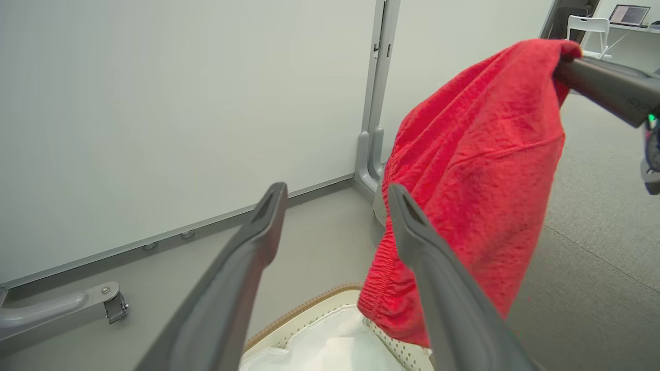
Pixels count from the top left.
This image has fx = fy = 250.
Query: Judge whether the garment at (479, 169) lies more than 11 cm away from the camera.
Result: Yes.
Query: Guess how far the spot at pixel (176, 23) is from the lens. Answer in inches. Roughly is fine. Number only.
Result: 18
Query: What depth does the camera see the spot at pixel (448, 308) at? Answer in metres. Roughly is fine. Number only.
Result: 0.06
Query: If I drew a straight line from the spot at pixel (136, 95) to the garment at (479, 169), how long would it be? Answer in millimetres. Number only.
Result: 618
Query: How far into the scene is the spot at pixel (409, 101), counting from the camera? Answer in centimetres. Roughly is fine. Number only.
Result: 91
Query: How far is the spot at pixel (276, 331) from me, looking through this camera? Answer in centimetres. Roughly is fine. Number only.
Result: 43
